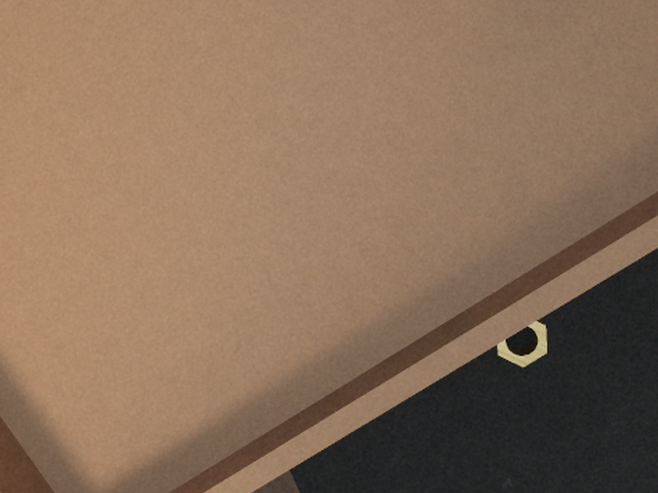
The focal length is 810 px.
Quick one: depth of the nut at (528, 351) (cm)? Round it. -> 22
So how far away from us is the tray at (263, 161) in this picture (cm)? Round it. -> 22
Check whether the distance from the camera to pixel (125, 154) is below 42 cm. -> yes
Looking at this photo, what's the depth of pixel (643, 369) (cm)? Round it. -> 22
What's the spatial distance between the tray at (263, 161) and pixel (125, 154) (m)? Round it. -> 0.04
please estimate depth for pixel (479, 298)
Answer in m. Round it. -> 0.22
